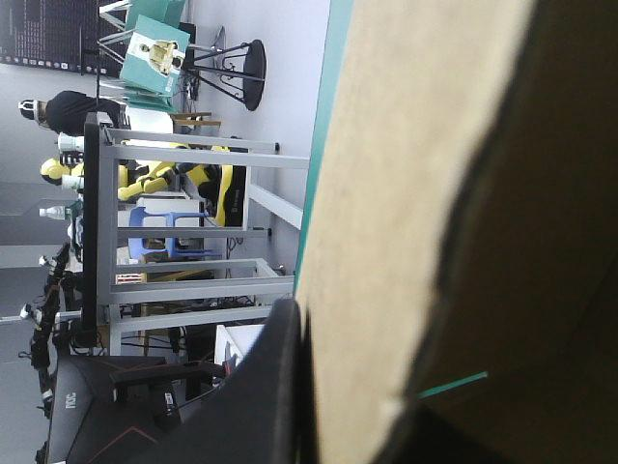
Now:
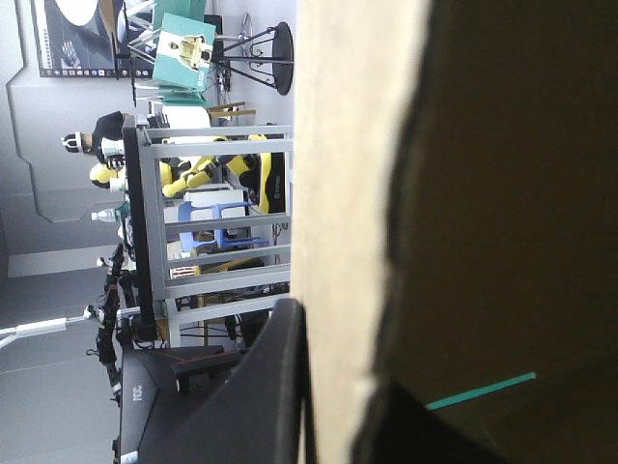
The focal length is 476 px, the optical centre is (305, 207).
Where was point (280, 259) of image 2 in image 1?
[231, 273]
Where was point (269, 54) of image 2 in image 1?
[241, 69]
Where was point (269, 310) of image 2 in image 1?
[218, 324]
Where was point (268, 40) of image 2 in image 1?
[241, 55]
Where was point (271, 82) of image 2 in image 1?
[240, 97]
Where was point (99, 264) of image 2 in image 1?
[41, 263]
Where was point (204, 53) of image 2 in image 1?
[175, 59]
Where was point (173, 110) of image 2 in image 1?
[136, 112]
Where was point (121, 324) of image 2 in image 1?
[59, 327]
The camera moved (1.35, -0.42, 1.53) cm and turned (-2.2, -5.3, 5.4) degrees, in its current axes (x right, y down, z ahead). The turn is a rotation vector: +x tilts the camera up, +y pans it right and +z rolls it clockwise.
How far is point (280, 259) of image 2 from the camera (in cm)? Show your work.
Same point in image 1: (231, 273)
Lens distortion: small
With the camera's turn undone = (231, 273) rotated by (2.2, 5.3, -5.4) degrees = (281, 258)
Disparity in x = 281 − 280 = 1 px, too small to triangulate
Estimated depth ≈ 297.4 cm
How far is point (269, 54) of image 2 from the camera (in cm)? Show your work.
Same point in image 1: (241, 69)
Lens distortion: small
With the camera's turn undone = (241, 69) rotated by (2.2, 5.3, -5.4) degrees = (271, 55)
Disparity in x = 271 − 269 = 2 px, too small to triangulate
Estimated depth ≈ 335.3 cm
